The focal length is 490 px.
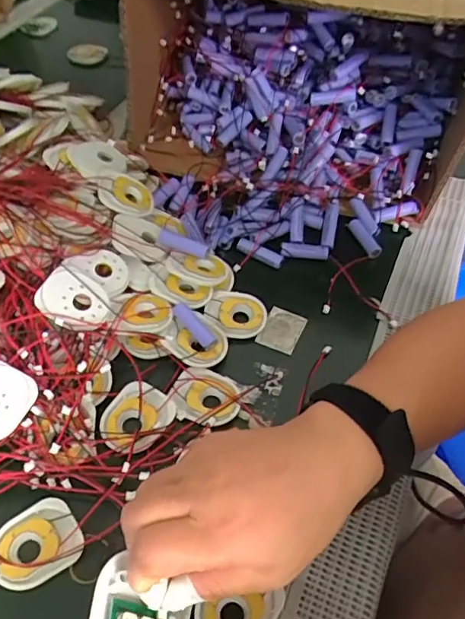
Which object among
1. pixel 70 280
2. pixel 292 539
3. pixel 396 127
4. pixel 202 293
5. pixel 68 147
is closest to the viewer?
pixel 292 539

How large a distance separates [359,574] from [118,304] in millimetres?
281

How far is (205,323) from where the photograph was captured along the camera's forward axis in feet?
1.442

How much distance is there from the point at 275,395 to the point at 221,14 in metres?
0.485

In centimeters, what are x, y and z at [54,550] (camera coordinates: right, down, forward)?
(-11.8, 16.0, 31.4)

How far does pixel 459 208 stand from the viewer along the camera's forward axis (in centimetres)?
59.1

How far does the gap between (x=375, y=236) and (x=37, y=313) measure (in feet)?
1.151

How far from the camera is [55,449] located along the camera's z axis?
345 millimetres

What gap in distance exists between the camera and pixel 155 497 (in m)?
0.233

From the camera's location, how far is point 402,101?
0.569 metres

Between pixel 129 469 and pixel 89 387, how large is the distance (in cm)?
7.2

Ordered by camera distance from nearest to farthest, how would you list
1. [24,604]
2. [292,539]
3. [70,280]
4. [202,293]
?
[292,539] → [24,604] → [70,280] → [202,293]

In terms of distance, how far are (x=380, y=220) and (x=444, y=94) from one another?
160mm

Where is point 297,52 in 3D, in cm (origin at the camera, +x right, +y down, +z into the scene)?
(7.4, -29.6, 59.1)

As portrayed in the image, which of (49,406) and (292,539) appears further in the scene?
(49,406)

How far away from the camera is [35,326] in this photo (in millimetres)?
383

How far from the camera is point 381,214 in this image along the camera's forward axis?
54.4 centimetres

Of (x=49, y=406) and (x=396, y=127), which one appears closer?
(x=49, y=406)

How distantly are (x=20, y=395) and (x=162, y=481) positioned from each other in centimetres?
16.3

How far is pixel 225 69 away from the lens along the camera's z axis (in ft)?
2.027

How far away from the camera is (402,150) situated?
54.4cm

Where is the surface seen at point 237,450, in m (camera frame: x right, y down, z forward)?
(0.002, 0.072, 0.248)

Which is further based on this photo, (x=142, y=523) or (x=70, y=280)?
(x=70, y=280)
